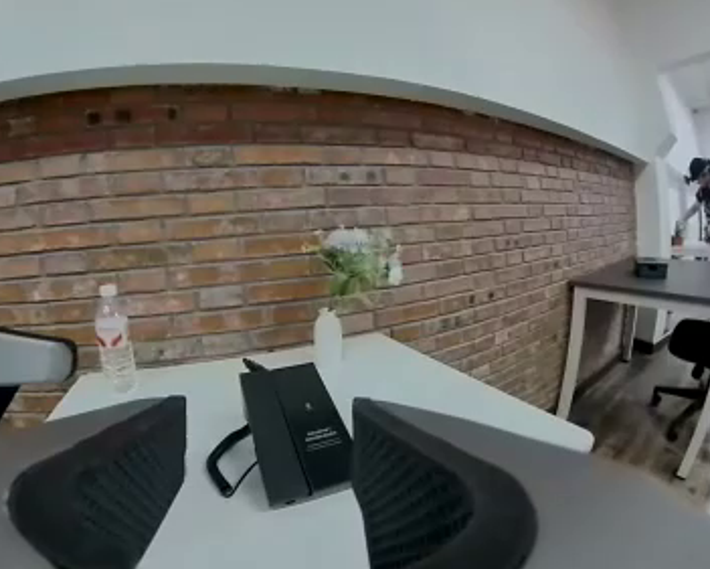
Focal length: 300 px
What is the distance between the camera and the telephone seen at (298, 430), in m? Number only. 0.379
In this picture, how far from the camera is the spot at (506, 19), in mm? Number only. 960
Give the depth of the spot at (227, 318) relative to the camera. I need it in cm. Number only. 71.6
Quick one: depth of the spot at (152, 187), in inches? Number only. 23.0
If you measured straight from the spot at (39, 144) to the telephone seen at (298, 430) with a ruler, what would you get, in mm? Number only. 838
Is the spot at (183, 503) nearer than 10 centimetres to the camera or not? no
